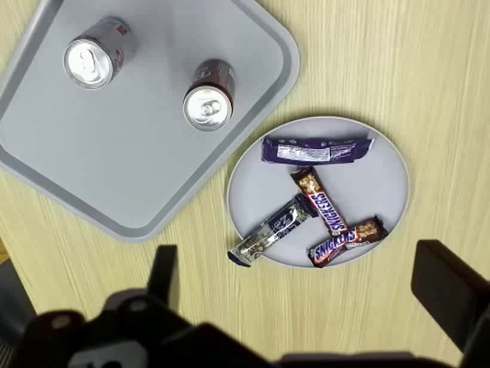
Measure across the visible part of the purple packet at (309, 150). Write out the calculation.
Actual span ≈ 14.3 cm
Edges: (261, 150), (367, 152)
Apparent span = √((367 − 261)² + (152 − 150)²) = 106 px
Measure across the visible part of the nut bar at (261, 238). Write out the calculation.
Actual span ≈ 15.4 cm
Edges: (232, 261), (309, 203)
Apparent span = √((309 − 232)² + (261 − 203)²) = 96 px
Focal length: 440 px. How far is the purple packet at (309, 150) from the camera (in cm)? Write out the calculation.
Depth = focal length × actual span / apparent span = 440 × 14.3 / 106 = 59.4 cm
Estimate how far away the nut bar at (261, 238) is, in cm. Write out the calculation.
Depth = focal length × actual span / apparent span = 440 × 15.4 / 96 = 70.6 cm
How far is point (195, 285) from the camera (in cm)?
78.5
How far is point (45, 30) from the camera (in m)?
0.555
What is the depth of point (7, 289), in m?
1.205
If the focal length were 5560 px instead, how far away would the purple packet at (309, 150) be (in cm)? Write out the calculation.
Depth = focal length × actual span / apparent span = 5560 × 14.3 / 106 = 750.1 cm
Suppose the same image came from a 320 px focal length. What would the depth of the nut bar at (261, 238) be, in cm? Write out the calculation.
Depth = focal length × actual span / apparent span = 320 × 15.4 / 96 = 51.3 cm
